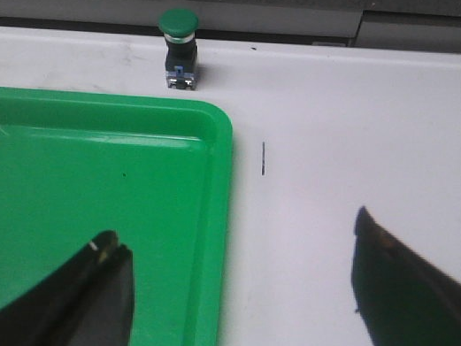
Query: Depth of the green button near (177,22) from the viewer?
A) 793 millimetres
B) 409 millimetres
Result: B
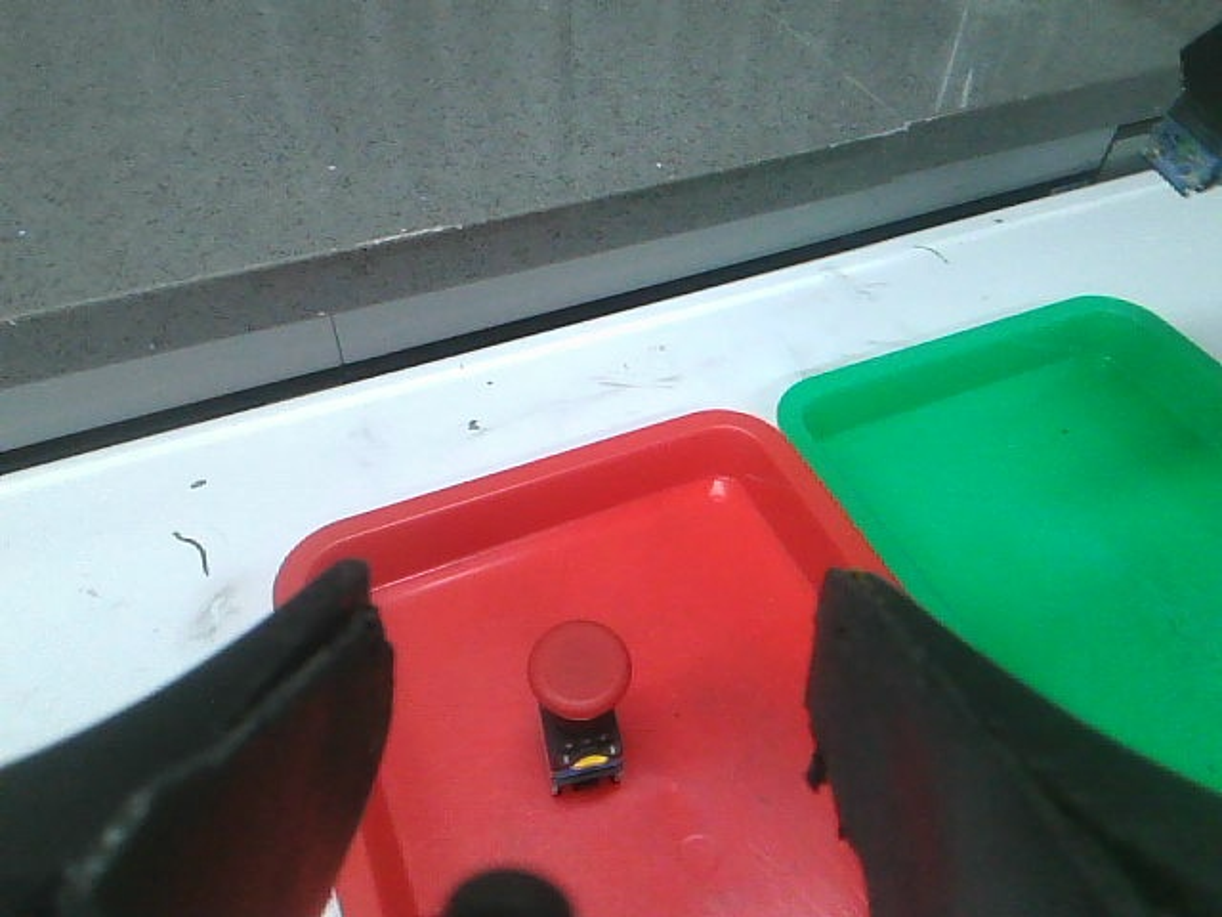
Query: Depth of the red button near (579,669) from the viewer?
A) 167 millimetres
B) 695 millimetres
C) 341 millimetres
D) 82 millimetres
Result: C
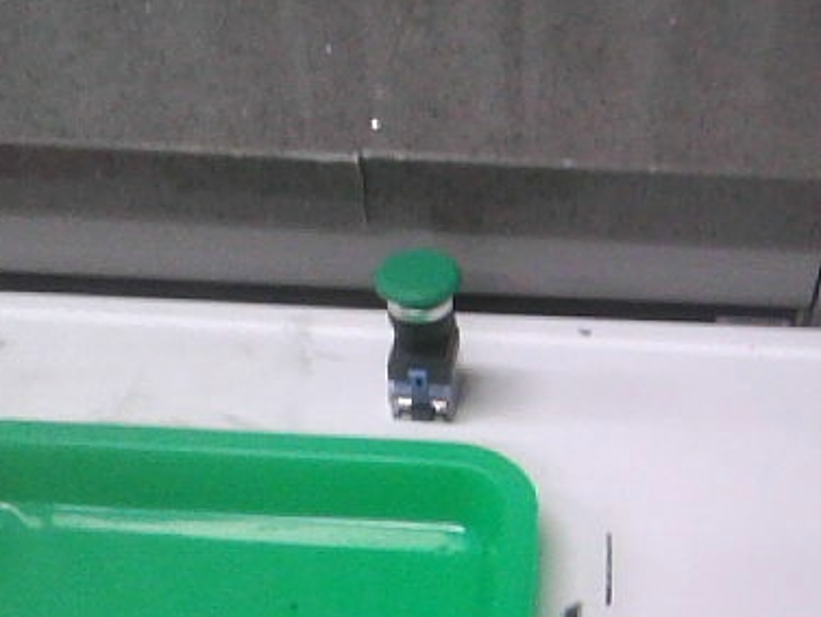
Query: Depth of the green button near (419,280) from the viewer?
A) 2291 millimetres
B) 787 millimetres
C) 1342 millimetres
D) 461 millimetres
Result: D
